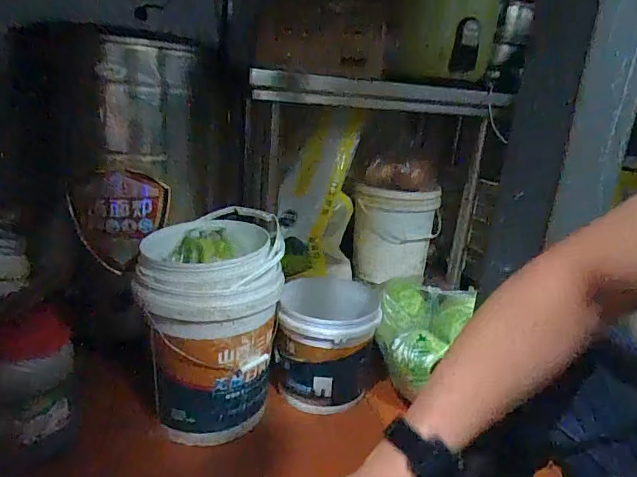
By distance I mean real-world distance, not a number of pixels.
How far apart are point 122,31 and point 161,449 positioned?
89.7cm

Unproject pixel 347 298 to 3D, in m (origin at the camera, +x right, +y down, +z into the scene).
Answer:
(0.083, 0.168, 1.266)

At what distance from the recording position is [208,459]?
101.4 centimetres

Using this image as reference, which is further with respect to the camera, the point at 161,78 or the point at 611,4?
the point at 161,78

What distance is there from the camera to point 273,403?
1.108m

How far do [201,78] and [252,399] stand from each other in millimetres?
748

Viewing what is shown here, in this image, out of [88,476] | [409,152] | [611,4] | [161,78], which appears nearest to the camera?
[611,4]

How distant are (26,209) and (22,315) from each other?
23.1cm

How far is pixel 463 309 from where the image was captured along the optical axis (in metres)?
1.174

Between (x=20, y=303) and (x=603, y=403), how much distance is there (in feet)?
3.327

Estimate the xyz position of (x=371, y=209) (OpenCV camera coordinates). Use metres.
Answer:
(0.168, -0.092, 1.417)

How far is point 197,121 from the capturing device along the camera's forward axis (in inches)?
45.70

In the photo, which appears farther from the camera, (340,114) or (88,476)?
(340,114)

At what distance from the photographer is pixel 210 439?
102.2 centimetres

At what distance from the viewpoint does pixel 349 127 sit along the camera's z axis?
1281 millimetres

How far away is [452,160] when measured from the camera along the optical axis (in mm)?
1507

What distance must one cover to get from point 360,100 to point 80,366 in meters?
0.912

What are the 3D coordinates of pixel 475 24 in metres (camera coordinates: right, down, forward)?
(0.445, -0.608, 1.281)

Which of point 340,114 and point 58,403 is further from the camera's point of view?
point 340,114

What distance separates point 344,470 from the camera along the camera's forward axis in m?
1.078

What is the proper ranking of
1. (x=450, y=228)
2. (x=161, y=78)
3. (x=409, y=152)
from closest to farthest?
(x=161, y=78) < (x=409, y=152) < (x=450, y=228)

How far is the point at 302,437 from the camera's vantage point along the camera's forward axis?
109.7cm

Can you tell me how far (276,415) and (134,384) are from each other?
13.18 inches
